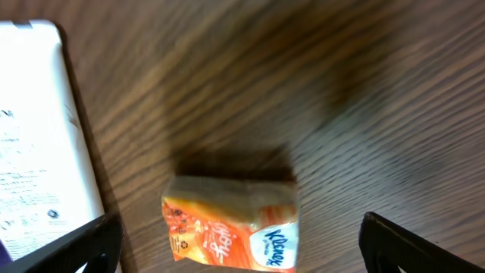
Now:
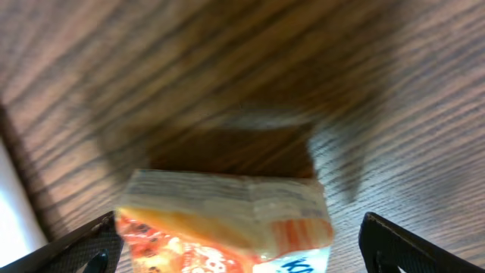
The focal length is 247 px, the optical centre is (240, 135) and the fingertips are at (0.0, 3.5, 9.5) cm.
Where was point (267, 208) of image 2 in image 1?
[257, 198]
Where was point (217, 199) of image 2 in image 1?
[225, 193]
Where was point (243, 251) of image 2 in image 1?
[239, 225]
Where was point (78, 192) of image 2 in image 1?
[132, 192]
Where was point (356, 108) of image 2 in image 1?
[314, 133]
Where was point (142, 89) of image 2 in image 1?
[177, 123]
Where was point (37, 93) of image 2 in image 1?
[113, 126]
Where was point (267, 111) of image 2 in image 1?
[257, 136]
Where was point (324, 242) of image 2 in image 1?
[291, 219]
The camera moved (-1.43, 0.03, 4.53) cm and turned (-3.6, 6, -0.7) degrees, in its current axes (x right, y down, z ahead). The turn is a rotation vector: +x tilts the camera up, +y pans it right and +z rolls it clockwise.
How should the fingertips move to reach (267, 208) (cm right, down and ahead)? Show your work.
Same point in image 1: (257, 198)
Lens distortion: small
Corrected for the turn = (257, 198) rotated by (3.6, -6, 0.7) degrees = (230, 182)
Disparity in x = 230 − 267 = -37 px
Pixels from centre = 230 − 240 = -10 px
Depth = (focal length × move right − pixels from centre × move ahead) ÷ disparity = (247 × (-1.43) − (-10) × 4.53) ÷ (-37) = (-353.21 − (-45.3)) ÷ (-37) = -307.91 ÷ (-37) = 8.3 cm
Right of the camera = (x − centre x) × depth ÷ focal length = (267 − 240) × 8.3 ÷ 247 = 0.9 cm
Down from the camera = (y − centre y) × depth ÷ focal length = (208 − 135) × 8.3 ÷ 247 = 2.5 cm
From the fingertips = (right, down, depth) − fingertips = (0.9, 2.5, 8.3) − (0.0, 3.5, 9.5) = (0.9, -1.0, -1.2) cm
Between the fingers? maybe
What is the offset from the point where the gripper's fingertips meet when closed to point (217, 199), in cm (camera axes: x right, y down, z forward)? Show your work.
Same point in image 1: (225, 193)
Lens distortion: small
Corrected for the turn = (225, 193) rotated by (3.6, -6, 0.7) degrees = (199, 177)
Disparity in y = 177 − 199 = -22 px
Pixels from centre = 177 − 135 = 42 px
Depth = (focal length × move down − pixels from centre × move ahead) ÷ disparity = (247 × 0.03 − 42 × 4.53) ÷ (-22) = (7.41 − 190.26) ÷ (-22) = -182.85 ÷ (-22) = 8.3 cm
Right of the camera = (x − centre x) × depth ÷ focal length = (217 − 240) × 8.3 ÷ 247 = -0.8 cm
Down from the camera = (y − centre y) × depth ÷ focal length = (199 − 135) × 8.3 ÷ 247 = 2.2 cm
From the fingertips = (right, down, depth) − fingertips = (-0.8, 2.2, 8.3) − (0.0, 3.5, 9.5) = (-0.8, -1.3, -1.2) cm
Between the fingers? maybe
